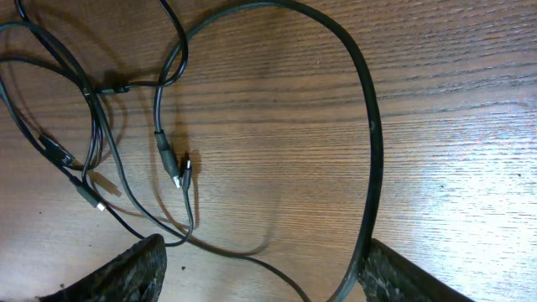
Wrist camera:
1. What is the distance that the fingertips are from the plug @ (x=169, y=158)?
From the end effector fingertips to the plug @ (x=169, y=158) it is 13.0cm.
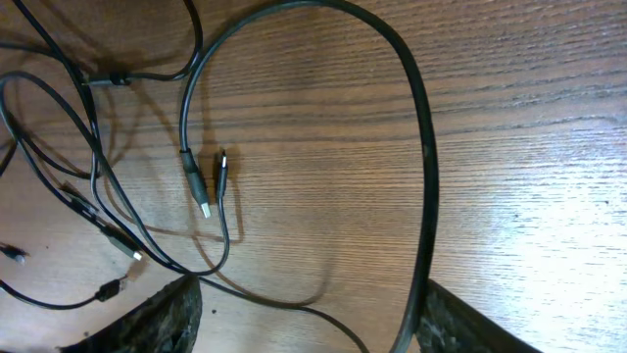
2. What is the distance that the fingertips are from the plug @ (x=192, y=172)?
From the end effector fingertips to the plug @ (x=192, y=172) it is 13.1cm.
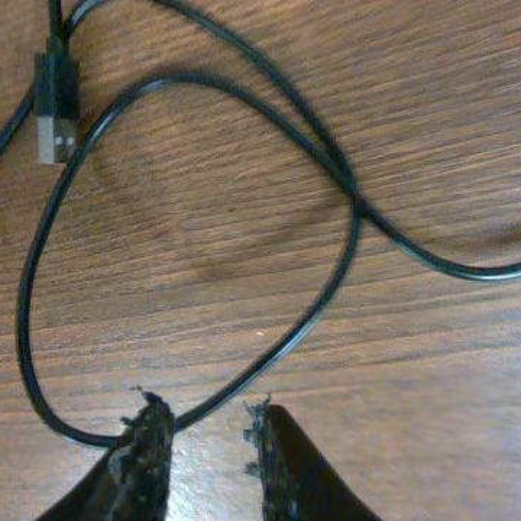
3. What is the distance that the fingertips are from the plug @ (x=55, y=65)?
From the end effector fingertips to the plug @ (x=55, y=65) it is 10.7cm.
